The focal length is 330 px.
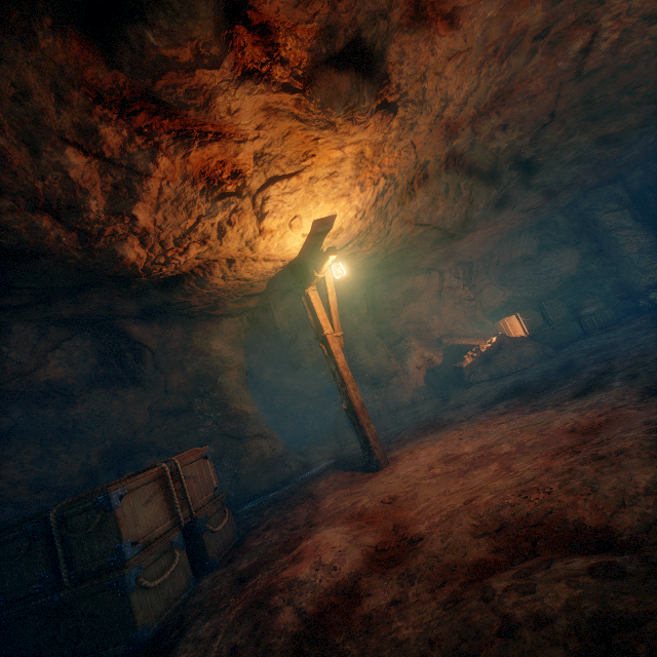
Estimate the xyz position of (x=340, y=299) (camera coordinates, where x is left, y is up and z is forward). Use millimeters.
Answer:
(-447, 1108, 12445)

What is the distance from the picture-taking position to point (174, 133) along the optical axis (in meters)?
3.63

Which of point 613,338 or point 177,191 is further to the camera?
point 613,338

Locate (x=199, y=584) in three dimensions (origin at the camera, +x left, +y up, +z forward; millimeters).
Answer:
(1753, -3484, 4469)

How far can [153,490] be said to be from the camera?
4.50m

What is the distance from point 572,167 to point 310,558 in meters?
11.5

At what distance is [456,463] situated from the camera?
16.6 feet

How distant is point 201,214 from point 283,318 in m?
6.91

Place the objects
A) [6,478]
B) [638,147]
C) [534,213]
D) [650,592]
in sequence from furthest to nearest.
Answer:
[534,213] → [638,147] → [6,478] → [650,592]

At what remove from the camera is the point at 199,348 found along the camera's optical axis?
9.37m

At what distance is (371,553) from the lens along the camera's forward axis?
358cm

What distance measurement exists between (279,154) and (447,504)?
4.87 m

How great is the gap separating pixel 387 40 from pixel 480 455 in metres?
5.55

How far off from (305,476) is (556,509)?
254 inches

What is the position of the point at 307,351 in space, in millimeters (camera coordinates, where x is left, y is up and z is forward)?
(946, -1038, 14766)

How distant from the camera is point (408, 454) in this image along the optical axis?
6.42 metres

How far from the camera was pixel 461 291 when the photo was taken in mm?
15875

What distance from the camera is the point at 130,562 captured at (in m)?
3.80

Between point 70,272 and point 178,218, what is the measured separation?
1802mm

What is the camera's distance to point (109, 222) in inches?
157

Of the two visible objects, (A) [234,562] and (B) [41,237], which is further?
(A) [234,562]

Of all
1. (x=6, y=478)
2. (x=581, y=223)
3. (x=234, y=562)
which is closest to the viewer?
(x=234, y=562)

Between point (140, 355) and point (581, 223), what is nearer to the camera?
point (140, 355)
